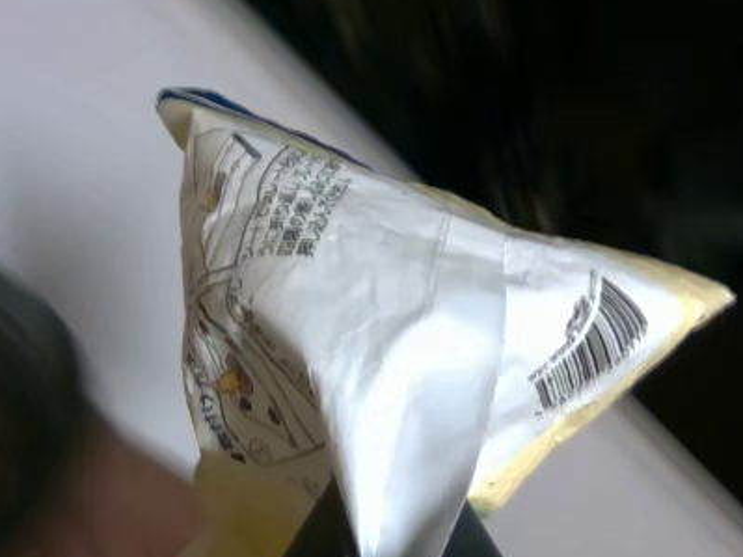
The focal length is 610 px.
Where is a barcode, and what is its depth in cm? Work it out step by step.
Pixel: (585, 360)
Endpoints: (548, 409), (628, 299)
Span in the image = sqrt((628 - 548)**2 + (409 - 299)**2) = 136 px
True span ~ 2.4 cm
Depth = focal length * true span / span in the image = 610 * 2.4 / 136 = 10.8 cm
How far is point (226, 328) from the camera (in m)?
0.099
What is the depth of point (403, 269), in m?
0.094
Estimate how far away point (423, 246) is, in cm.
9.6
